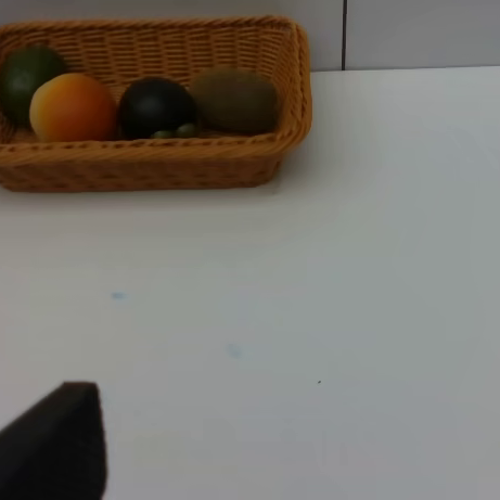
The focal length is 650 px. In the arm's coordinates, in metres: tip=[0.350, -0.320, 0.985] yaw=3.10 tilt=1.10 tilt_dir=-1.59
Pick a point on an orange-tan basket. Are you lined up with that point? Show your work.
Orange-tan basket: at (155, 166)
Going straight down, the gripper lands: below the picture
Error right in the picture ≈ -0.132 m
Error up in the picture ≈ 0.327 m
Picture right, in the arm's axes = (cos(yaw), sin(yaw)) = (cos(3.10), sin(3.10)) = (-0.999, 0.042)
Picture up, in the arm's axes = (-sin(yaw), cos(yaw)) = (-0.042, -0.999)
Move = error right × picture right + error up × picture up = -0.132 × (-0.999, 0.042) + 0.327 × (-0.042, -0.999) = (0.118, -0.332) m
Target = tip + move = (0.350, -0.320) + (0.118, -0.332) = (0.468, -0.652) m
Distance to move = √(0.118² + (-0.332)²) = 0.352 m
Lined up (within 0.02 m)? 0.352 ≥ 0.02, so no
